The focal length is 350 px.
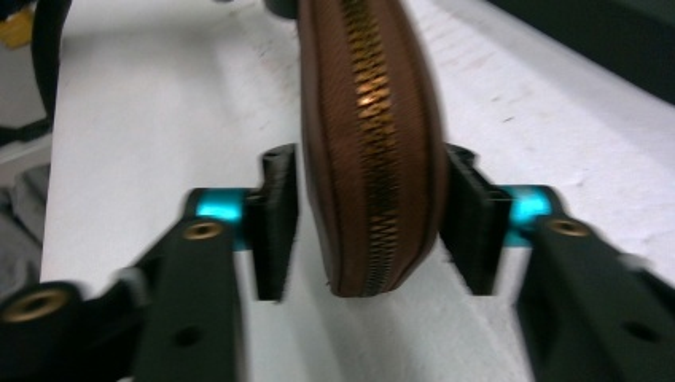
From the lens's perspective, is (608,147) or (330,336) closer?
(330,336)

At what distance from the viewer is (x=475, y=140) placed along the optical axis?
0.16 metres

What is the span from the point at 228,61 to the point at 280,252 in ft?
0.63

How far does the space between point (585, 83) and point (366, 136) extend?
150 mm

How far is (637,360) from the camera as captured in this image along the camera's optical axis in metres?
0.05

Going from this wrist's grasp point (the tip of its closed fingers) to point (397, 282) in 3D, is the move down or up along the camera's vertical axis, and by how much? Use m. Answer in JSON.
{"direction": "down", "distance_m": 0.022}

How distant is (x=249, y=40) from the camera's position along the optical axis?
244mm

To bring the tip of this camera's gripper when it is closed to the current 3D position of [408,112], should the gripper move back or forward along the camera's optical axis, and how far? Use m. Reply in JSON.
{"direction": "back", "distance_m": 0.034}

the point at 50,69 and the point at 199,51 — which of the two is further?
the point at 50,69

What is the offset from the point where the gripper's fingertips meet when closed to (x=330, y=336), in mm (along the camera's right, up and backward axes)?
(-11, -44, -7)

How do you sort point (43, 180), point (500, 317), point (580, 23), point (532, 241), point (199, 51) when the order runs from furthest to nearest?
point (43, 180), point (199, 51), point (580, 23), point (500, 317), point (532, 241)

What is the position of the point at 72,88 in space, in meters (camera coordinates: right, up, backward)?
(-0.193, 0.075, -0.251)

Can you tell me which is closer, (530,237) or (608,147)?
(530,237)

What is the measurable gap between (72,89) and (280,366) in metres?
0.26

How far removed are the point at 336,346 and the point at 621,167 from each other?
13.1 cm

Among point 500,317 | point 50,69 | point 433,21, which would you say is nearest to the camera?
point 500,317

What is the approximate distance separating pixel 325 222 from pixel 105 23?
339mm

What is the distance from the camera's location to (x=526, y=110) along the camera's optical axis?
163 mm

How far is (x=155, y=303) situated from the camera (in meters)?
0.05

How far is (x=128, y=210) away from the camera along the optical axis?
17.1 cm

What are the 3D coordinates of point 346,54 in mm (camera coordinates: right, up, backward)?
(2, 30, -78)

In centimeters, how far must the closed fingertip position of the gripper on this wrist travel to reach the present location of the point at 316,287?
3.9

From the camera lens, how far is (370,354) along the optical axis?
11.4 cm

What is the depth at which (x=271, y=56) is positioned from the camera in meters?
0.23

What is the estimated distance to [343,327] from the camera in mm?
121

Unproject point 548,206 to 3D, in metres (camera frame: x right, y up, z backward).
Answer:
(0.050, -0.004, -0.082)

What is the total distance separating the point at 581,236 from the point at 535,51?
15.4 centimetres
